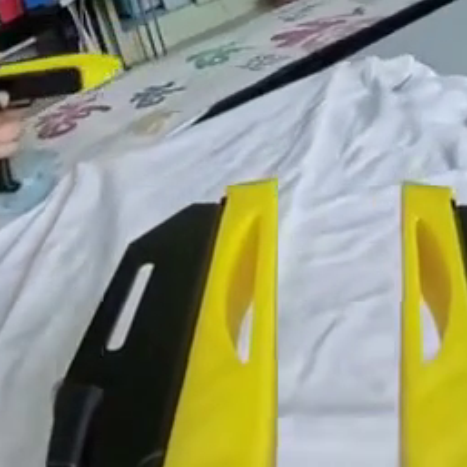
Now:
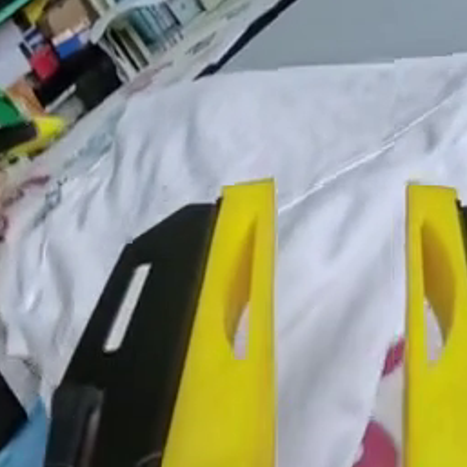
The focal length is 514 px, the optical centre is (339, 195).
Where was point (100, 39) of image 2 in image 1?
[72, 1]
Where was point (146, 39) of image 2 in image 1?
[121, 14]
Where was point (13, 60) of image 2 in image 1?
out of view
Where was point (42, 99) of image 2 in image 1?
out of view
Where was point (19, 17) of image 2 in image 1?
out of view
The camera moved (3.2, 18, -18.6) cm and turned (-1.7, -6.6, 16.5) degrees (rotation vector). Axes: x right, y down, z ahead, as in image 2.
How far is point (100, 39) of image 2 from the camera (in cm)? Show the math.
Match in image 1: (72, 1)
Lens distortion: too large to triangulate
Estimated depth ≈ 197.7 cm
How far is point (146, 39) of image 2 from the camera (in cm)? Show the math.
Match in image 1: (121, 14)
Lens distortion: too large to triangulate
Estimated depth ≈ 240.2 cm
